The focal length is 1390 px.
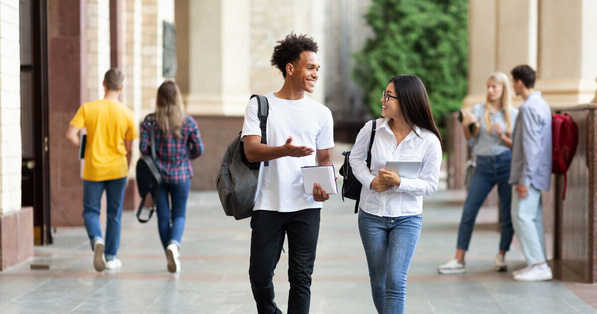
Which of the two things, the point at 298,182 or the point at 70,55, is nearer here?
the point at 298,182

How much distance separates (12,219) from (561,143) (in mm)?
5395

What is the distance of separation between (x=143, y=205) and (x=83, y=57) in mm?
5874

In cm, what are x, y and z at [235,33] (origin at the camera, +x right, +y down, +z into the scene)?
(-142, -275, 3119)

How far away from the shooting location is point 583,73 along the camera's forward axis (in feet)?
57.0

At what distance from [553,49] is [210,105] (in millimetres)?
14293

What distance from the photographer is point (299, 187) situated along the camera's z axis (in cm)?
803

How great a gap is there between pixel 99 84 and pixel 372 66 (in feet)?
162

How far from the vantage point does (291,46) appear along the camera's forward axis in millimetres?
8133

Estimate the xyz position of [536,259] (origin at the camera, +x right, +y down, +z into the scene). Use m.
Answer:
(2.22, 0.96, 13.03)

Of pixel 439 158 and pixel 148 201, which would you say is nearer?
pixel 439 158

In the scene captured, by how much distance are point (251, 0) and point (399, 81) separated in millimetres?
32380

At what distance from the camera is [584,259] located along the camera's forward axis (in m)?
12.8

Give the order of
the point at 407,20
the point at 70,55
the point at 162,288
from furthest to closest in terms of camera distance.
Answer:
the point at 407,20, the point at 70,55, the point at 162,288

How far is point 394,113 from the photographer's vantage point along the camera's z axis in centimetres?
805

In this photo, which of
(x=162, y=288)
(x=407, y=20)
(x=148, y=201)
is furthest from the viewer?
(x=407, y=20)

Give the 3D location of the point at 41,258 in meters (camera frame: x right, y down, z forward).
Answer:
(-2.76, 1.09, 14.95)

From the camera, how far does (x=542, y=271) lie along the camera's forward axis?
13000mm

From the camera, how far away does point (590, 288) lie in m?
12.2

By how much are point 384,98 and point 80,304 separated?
4.05 meters

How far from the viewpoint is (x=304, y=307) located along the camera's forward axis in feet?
26.6

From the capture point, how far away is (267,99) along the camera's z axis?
810 cm
